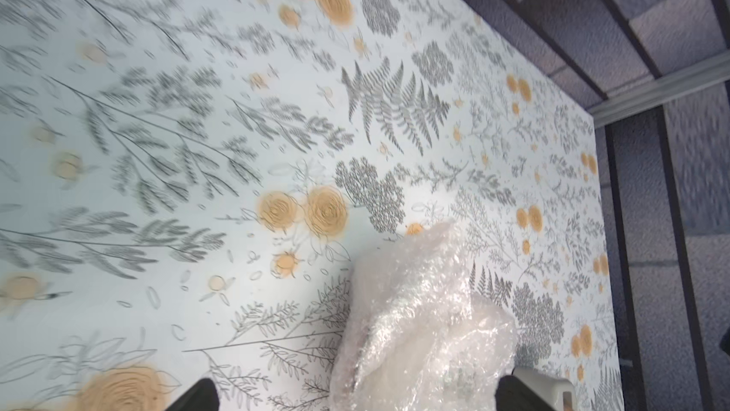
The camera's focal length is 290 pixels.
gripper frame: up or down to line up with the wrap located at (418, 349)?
Down.

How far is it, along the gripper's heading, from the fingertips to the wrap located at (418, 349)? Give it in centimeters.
7 centimeters.

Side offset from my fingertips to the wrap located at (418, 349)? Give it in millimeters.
41 millimeters to the right.

